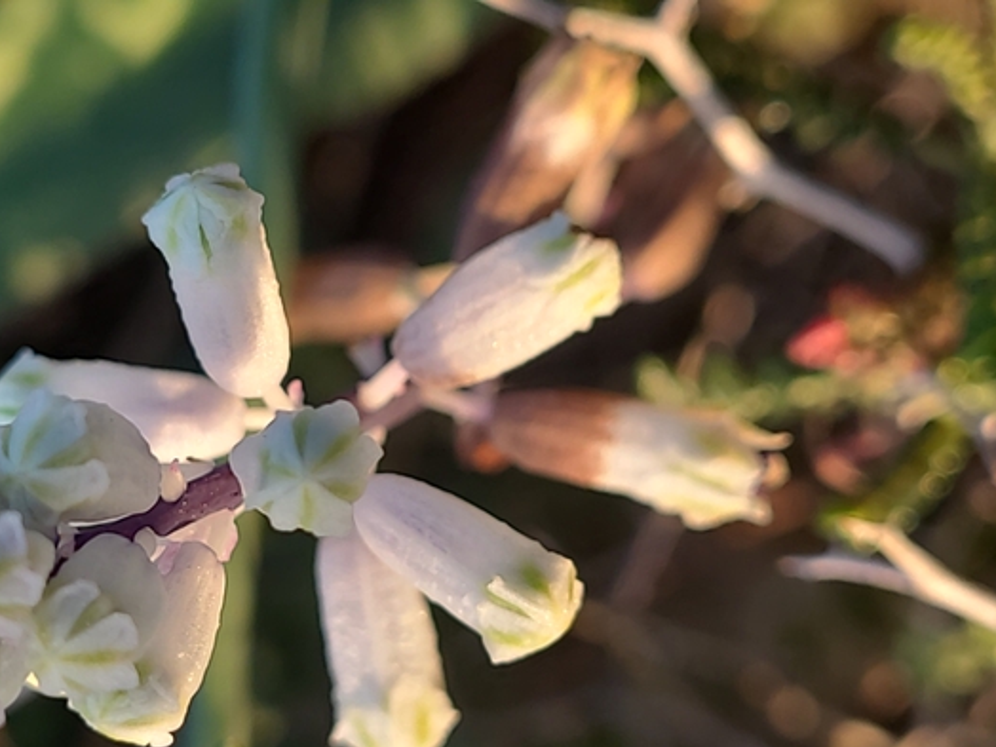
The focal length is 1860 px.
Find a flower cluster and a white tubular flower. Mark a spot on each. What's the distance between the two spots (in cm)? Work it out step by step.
Flower cluster: at (124, 447), depth ≈ 7.2 cm
White tubular flower: at (645, 451), depth ≈ 9.2 cm
Offset across the image ≈ 2.3 cm
Depth offset = 9.2 − 7.2 = 2.0 cm
Straight-line distance = √(offset across the image² + depth offset²) = √(2.3² + 2.0²) = 3.0 cm
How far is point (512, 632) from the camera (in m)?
0.079
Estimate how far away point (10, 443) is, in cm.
7.0
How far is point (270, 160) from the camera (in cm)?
10.7
